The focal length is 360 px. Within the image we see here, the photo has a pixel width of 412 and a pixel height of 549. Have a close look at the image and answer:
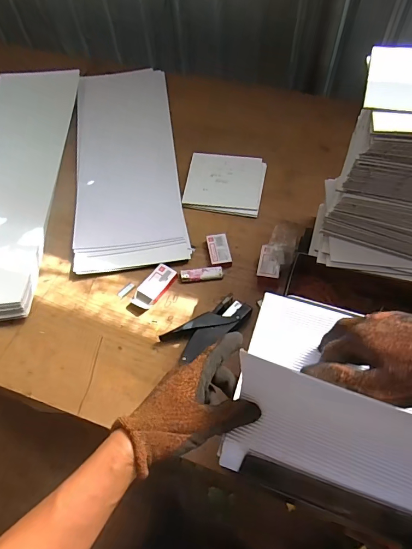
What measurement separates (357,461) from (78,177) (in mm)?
733

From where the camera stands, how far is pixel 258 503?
1.161 meters

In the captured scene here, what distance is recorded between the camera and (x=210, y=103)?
945 millimetres

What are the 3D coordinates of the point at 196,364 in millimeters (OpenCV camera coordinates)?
(-9, 89, 361)

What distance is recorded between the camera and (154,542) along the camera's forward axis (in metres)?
1.128

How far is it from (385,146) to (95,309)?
49.7 cm

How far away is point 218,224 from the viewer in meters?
0.733

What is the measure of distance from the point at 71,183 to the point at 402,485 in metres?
0.761

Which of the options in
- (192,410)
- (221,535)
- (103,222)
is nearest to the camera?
(192,410)

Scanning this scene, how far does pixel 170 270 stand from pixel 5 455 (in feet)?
4.283

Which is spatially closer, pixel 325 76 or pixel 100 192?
pixel 100 192

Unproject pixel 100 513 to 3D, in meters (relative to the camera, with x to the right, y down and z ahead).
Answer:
(-0.087, 0.198, 0.301)

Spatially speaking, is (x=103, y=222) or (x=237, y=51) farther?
(x=237, y=51)

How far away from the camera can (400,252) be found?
50.2 cm

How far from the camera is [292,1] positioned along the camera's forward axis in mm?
944

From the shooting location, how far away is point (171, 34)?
112.2 centimetres

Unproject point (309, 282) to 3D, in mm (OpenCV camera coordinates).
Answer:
(169, 14, 594)

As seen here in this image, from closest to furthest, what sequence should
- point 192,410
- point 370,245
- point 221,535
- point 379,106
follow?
point 192,410
point 379,106
point 370,245
point 221,535

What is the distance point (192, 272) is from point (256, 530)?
0.954 m

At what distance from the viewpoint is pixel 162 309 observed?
2.068ft

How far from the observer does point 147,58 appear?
120.7 centimetres

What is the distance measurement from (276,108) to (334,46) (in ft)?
0.892
